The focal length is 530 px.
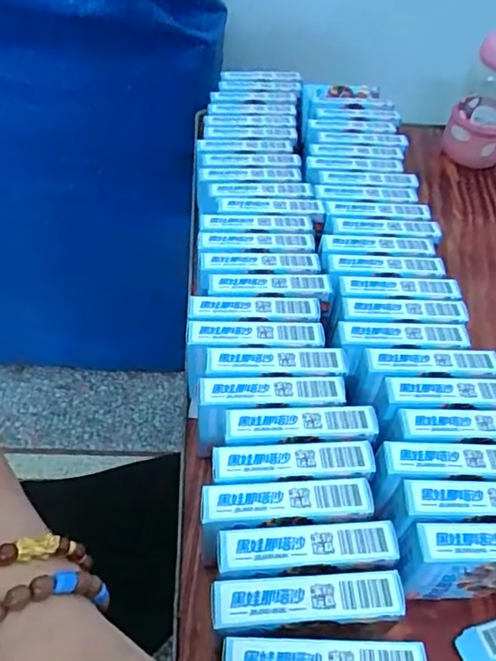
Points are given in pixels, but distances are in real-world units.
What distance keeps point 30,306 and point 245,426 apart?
81.2 centimetres

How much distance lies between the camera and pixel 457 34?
0.815 metres

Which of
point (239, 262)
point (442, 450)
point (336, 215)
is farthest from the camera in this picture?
point (336, 215)

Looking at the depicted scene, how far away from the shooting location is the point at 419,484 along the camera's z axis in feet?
0.956

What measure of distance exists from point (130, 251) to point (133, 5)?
1.294 feet

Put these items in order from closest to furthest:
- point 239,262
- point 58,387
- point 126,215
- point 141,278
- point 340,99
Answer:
point 239,262, point 340,99, point 126,215, point 141,278, point 58,387

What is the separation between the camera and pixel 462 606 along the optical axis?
0.311 metres

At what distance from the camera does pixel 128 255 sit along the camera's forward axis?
93.4 cm

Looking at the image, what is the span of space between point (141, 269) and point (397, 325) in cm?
66.0

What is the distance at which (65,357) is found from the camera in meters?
1.126

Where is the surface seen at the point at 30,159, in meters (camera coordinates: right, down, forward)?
(-0.322, -0.251, 0.809)

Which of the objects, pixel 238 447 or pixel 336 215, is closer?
pixel 238 447

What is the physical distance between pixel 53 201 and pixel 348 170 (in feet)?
1.790

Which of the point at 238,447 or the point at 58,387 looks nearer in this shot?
the point at 238,447

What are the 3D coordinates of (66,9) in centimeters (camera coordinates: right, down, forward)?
(-19.6, -34.7, 59.9)

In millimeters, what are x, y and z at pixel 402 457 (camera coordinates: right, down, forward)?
(89, 74, 304)

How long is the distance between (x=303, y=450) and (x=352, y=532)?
53 mm

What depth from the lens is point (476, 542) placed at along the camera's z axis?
0.273m

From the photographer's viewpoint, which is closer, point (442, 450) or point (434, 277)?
point (442, 450)

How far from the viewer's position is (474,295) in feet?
1.649

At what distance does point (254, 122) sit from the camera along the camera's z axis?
0.556m

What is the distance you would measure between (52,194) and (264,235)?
0.549m

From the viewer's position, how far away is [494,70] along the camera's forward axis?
0.579 metres
